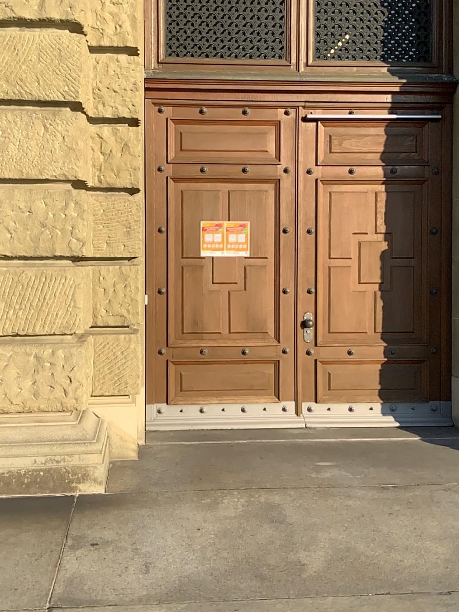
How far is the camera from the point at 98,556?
3.47 meters

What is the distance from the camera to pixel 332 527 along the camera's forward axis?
12.8 feet

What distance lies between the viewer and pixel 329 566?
3.42 metres

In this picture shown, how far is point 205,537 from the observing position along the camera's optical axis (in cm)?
371

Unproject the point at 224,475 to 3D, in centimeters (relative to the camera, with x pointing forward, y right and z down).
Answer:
(478, -3, 115)

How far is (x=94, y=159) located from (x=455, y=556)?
128 inches

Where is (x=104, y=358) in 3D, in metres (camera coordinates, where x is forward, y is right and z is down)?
(4.76, -0.86, 0.36)

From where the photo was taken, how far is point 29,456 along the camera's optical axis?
165 inches

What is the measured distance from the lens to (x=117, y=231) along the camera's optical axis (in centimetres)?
483

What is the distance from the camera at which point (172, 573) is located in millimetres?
3306

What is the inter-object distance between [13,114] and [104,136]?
711 millimetres

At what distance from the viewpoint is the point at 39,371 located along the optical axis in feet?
14.8

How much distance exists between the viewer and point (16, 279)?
4.41 m

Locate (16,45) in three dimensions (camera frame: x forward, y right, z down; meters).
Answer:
(4.29, -1.37, -1.67)

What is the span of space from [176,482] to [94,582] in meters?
1.44
